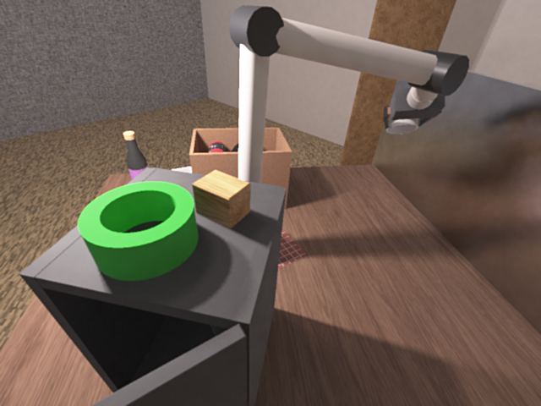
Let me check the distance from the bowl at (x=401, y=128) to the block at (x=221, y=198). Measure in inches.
28.8 in

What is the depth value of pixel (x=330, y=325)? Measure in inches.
23.5 in

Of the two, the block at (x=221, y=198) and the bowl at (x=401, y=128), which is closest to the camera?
The block

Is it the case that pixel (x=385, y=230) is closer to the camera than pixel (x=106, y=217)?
No

